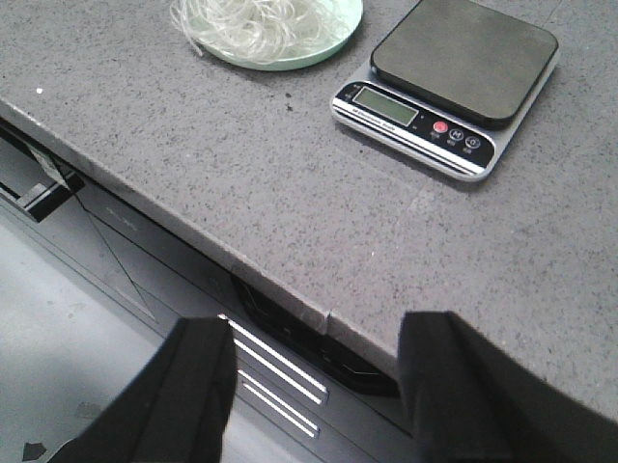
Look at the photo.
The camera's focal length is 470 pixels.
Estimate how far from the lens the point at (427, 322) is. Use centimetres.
10.8 centimetres
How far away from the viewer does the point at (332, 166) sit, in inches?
15.8 inches
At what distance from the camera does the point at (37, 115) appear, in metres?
0.423 metres
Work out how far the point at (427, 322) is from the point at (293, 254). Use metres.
0.248 metres
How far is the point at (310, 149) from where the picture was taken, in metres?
0.410 metres
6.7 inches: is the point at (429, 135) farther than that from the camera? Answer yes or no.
yes
